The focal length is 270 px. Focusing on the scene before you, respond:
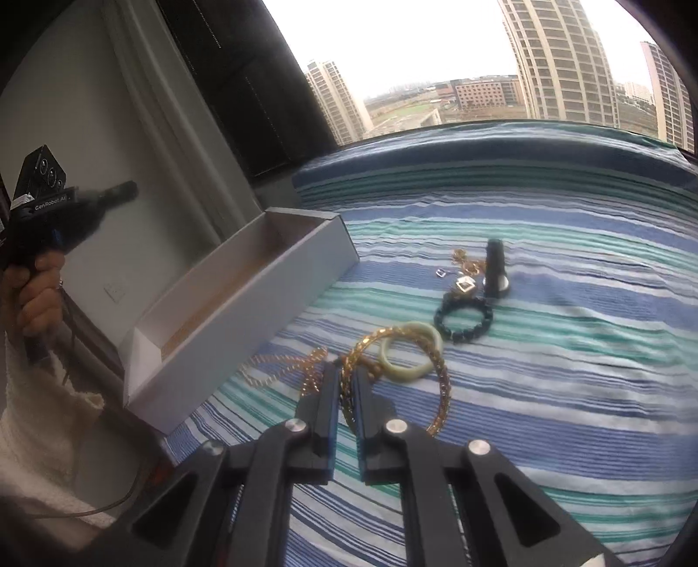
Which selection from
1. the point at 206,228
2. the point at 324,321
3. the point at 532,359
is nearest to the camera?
the point at 532,359

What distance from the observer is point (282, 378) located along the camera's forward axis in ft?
1.186

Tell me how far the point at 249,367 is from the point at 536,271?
46.3cm

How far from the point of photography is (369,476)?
0.216 ft

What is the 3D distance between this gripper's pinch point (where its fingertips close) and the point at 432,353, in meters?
0.054

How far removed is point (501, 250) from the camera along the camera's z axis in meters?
0.293

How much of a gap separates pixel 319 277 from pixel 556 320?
0.374 metres

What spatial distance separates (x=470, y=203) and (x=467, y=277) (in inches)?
9.64

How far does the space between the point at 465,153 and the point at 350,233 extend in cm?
33.2

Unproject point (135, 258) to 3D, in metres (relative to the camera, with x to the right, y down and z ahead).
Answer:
(-0.850, -0.166, 0.818)

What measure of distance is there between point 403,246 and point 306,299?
0.200 m

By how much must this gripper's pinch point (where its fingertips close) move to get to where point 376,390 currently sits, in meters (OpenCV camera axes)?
(0.033, 0.069, 0.169)

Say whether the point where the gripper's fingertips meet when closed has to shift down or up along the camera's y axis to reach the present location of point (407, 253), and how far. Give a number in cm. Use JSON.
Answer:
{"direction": "up", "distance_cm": 11.8}

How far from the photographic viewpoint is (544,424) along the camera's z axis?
0.186 meters

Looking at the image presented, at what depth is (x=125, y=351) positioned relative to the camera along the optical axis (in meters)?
0.681

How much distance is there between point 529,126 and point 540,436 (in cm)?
65.1

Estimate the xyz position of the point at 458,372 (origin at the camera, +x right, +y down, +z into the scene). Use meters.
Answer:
(0.124, 0.080, 0.271)

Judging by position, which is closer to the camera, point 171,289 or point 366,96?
point 171,289

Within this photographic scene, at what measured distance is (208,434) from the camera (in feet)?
1.082

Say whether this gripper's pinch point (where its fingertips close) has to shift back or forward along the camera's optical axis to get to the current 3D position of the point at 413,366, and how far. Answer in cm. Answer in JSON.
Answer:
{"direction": "forward", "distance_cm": 17.2}

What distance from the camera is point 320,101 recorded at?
0.701 metres

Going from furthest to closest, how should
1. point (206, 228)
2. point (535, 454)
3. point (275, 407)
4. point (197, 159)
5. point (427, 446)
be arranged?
point (206, 228) → point (197, 159) → point (275, 407) → point (535, 454) → point (427, 446)

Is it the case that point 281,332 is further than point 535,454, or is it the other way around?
point 281,332

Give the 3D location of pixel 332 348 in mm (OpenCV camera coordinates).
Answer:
(-20, 68, 370)

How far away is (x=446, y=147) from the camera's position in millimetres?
518

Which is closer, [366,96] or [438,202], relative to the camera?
[438,202]

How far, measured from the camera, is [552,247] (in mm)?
329
